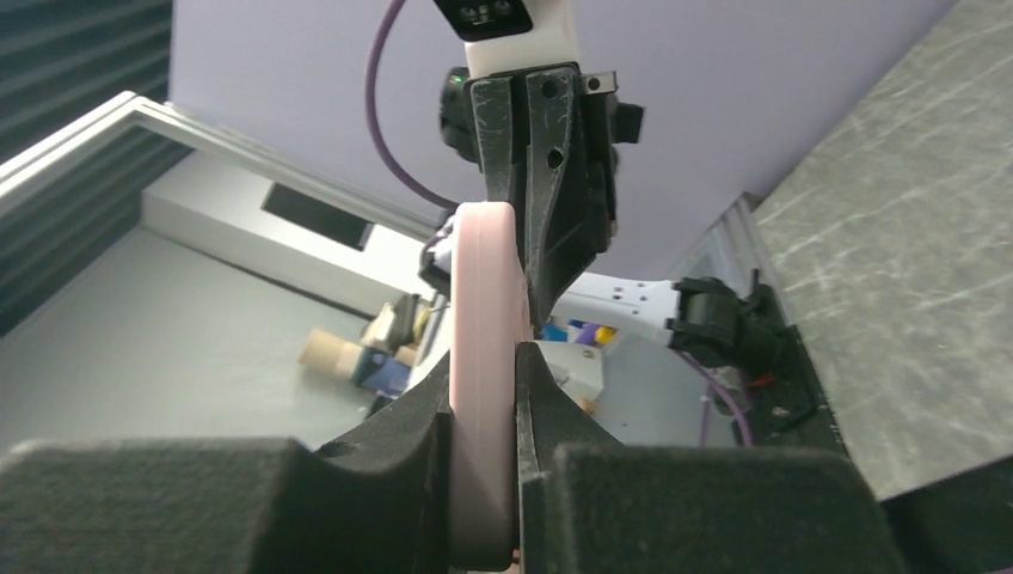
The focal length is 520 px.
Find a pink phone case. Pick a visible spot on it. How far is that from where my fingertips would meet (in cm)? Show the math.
Where the fingertips would meet: at (495, 349), depth: about 14.9 cm
Pink phone case: at (486, 278), depth: about 10.7 cm
Forward = object depth - fingertip depth = 10.7 - 14.9 = -4.2 cm
Right of the fingertips: about 0.0 cm
Down from the fingertips: about -2.0 cm
Straight-line distance = sqrt(forward^2 + right^2 + down^2) = sqrt((-4.2)^2 + 0.0^2 + (-2.0)^2) = 4.7 cm
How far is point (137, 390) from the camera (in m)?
2.675
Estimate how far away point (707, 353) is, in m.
0.571
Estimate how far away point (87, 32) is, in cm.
229.1
